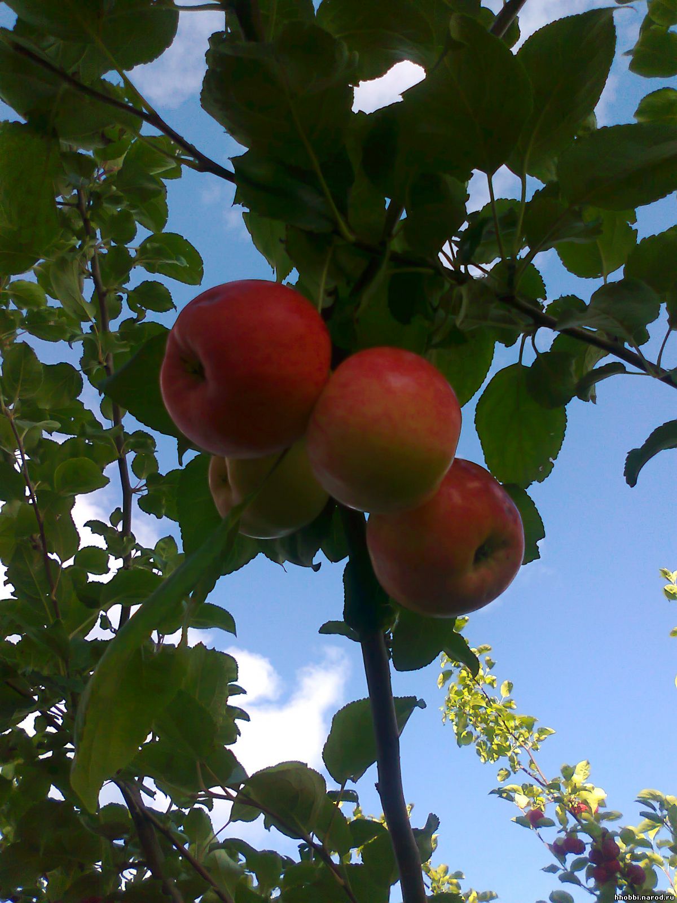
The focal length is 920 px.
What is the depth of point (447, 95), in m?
0.36
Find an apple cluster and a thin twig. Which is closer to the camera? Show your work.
Apple cluster: pixel (338, 442), depth ≈ 33.8 cm
Thin twig: pixel (106, 365), depth ≈ 75.9 cm
Comparison: 33.8 < 75.9
Closer: apple cluster
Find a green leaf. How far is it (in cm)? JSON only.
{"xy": [117, 666], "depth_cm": 33.7}
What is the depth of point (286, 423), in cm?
35.2
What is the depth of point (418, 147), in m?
0.38
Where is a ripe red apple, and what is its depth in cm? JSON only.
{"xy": [245, 368], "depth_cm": 34.3}
